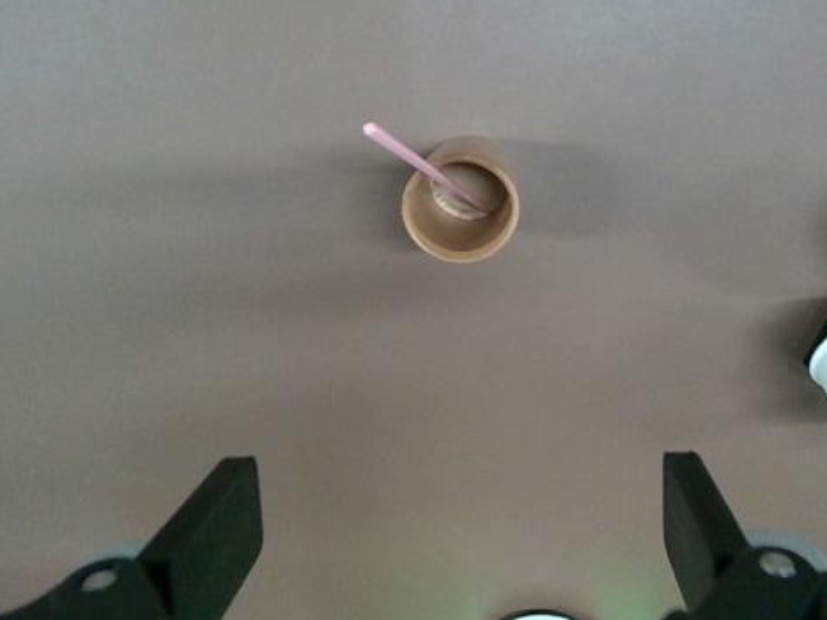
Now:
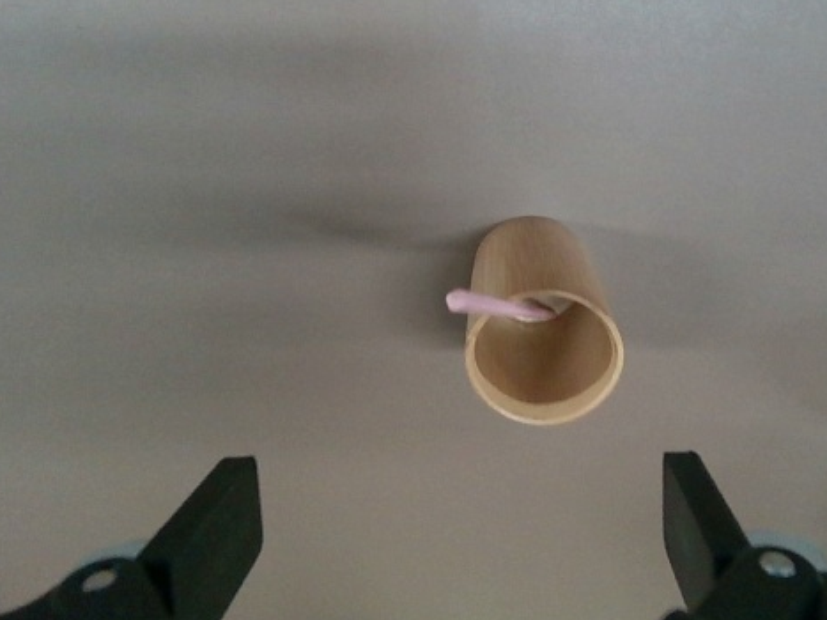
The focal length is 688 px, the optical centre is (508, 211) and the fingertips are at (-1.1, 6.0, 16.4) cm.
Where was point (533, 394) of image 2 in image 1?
[461, 245]
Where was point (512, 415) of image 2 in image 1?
[443, 256]
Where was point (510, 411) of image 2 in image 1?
[441, 254]
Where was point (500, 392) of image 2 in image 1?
[434, 244]
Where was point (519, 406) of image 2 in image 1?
[449, 252]
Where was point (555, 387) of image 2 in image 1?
[477, 239]
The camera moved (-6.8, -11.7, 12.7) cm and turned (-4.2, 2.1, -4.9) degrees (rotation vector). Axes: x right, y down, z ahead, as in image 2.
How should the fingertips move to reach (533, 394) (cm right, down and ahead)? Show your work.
Match in image 1: (461, 245)
Lens distortion: small
Corrected for the turn = (461, 245) rotated by (4.2, -2.1, 4.9) degrees = (435, 189)
Shift in y = 189 − 394 = -205 px
Pixels from centre = 189 − 211 = -22 px
Depth = (focal length × move down − pixels from centre × move ahead) / shift = (688 × (-11.7) − (-22) × 12.7) / (-205) = (-8049.6 − (-279.4)) / (-205) = -7770.2 / (-205) = 37.9 cm
Right of the camera = (x − centre x) × depth / focal length = (533 − 508) × 37.9 / 688 = 1.4 cm
Down from the camera = (y − centre y) × depth / focal length = (394 − 211) × 37.9 / 688 = 10.1 cm
From the fingertips = (right, down, depth) − fingertips = (1.4, 10.1, 37.9) − (-1.1, 6.0, 16.4) = (2.5, 4.1, 21.5) cm
Would the fingertips close on that exact spot? no
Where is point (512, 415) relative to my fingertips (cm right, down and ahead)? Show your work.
Match in image 1: (443, 256)
Lens distortion: small
Corrected for the turn = (443, 256) rotated by (4.2, -2.1, 4.9) degrees = (416, 199)
Shift in y = 199 − 415 = -216 px
Pixels from centre = 199 − 211 = -12 px
Depth = (focal length × move down − pixels from centre × move ahead) / shift = (688 × (-11.7) − (-12) × 12.7) / (-216) = (-8049.6 − (-152.4)) / (-216) = -7897.2 / (-216) = 36.6 cm
Right of the camera = (x − centre x) × depth / focal length = (512 − 508) × 36.6 / 688 = 0.2 cm
Down from the camera = (y − centre y) × depth / focal length = (415 − 211) × 36.6 / 688 = 10.9 cm
From the fingertips = (right, down, depth) − fingertips = (0.2, 10.9, 36.6) − (-1.1, 6.0, 16.4) = (1.3, 4.9, 20.2) cm
Would the fingertips close on that exact spot? no
